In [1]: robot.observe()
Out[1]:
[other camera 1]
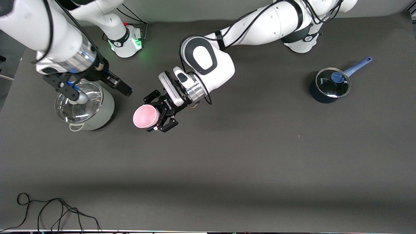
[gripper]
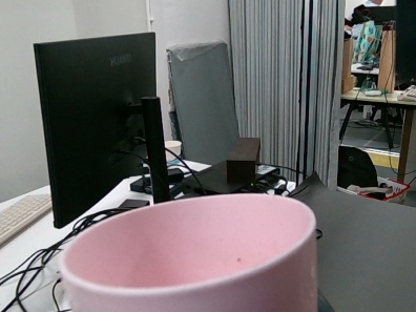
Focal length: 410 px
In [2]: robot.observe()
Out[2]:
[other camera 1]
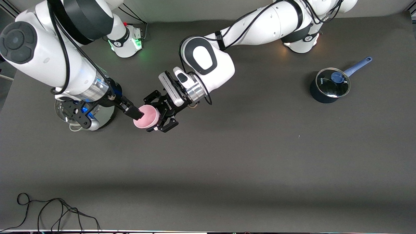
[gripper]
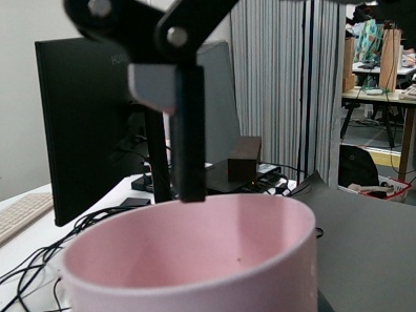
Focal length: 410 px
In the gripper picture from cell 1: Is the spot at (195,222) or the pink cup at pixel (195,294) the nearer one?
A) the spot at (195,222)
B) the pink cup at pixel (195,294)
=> B)
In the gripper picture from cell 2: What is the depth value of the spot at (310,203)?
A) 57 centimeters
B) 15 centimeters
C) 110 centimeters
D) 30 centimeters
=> C)
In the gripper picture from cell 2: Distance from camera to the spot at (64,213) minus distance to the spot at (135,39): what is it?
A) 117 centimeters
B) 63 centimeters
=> B)
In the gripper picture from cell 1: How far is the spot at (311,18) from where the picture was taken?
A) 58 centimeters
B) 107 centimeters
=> B)
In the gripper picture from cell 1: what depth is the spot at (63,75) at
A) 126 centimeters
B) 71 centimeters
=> B)
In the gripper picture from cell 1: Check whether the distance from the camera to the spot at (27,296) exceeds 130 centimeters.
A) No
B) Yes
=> A)
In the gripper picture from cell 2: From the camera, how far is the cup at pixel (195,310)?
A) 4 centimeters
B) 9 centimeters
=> B)
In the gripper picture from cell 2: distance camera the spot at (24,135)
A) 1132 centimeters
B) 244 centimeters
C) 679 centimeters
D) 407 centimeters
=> B)
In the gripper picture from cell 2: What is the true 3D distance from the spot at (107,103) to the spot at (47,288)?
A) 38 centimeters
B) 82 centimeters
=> A)
